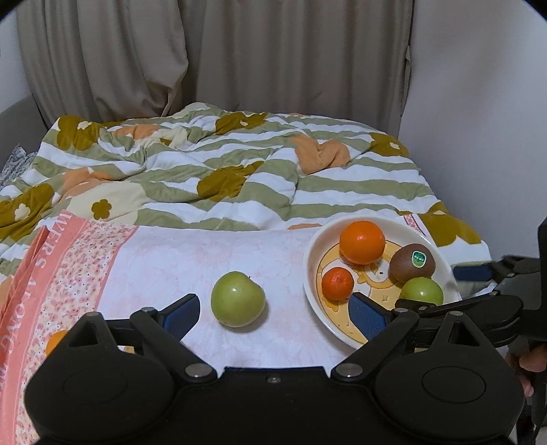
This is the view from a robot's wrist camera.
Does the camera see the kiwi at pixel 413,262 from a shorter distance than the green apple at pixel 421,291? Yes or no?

No.

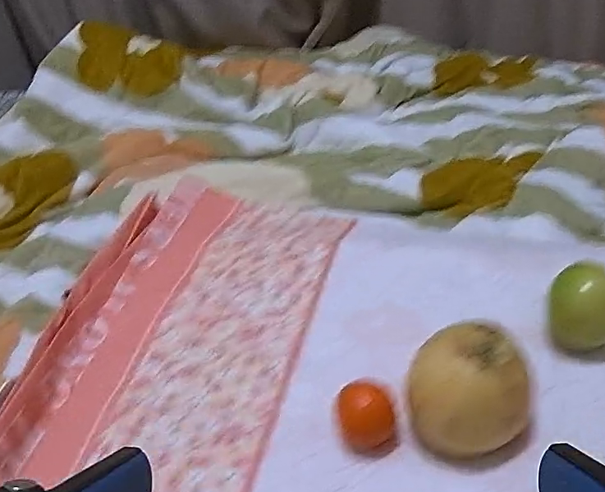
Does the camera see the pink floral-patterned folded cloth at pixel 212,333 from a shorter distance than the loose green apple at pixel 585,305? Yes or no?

No.

